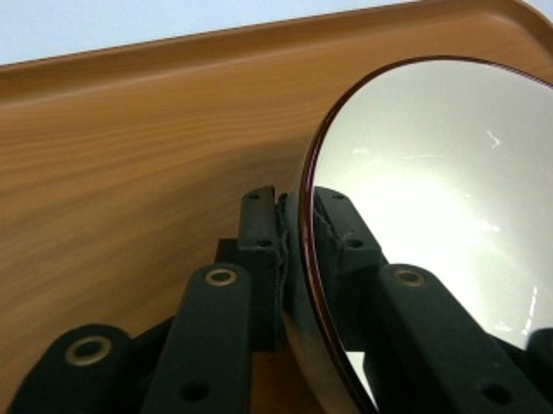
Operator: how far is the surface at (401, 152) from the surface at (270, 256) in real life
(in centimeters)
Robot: I'd say 10.4 cm.
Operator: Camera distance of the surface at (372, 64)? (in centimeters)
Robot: Around 20.0 cm.
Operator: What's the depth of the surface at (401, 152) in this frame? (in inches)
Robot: The camera is 6.4 in from the surface at (401, 152).
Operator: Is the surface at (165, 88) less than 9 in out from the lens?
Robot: yep
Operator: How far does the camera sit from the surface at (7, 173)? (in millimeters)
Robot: The camera is 125 mm from the surface at (7, 173).
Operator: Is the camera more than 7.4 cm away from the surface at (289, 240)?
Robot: yep
